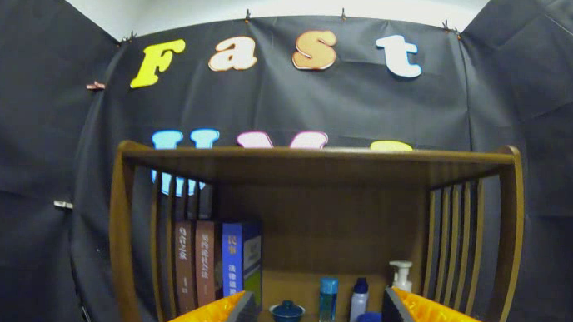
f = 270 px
Which lies at a shorter distance from the camera: the surface at (448, 313) or the surface at (495, 22)? the surface at (448, 313)
Between the surface at (125, 240) and the surface at (387, 22), how much farther out is the latter (m)? Roughly is fine. 0.80 m
Estimate the real-world distance between the surface at (125, 240) and the surface at (467, 12). [m] Roughly is fine. 1.94 m
Say how far the surface at (495, 22) is from the surface at (448, 313). [m] Roughly is fine. 1.44 m
